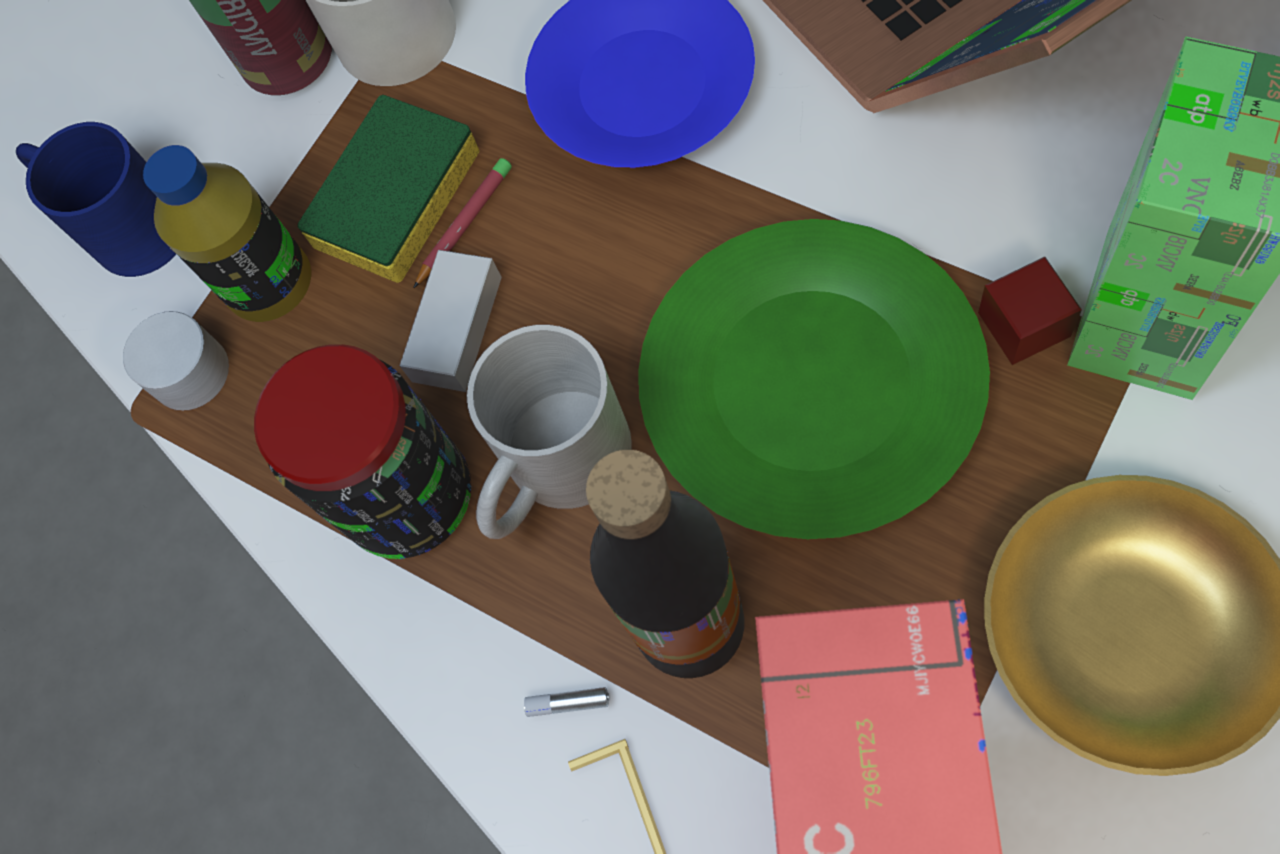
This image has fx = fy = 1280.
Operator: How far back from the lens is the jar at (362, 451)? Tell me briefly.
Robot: The camera is 60.9 centimeters from the jar at (362, 451).
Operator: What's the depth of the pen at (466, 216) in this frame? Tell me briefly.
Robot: It's 79.3 centimeters away.
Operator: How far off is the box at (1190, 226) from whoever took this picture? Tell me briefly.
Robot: Roughly 55.4 centimeters.
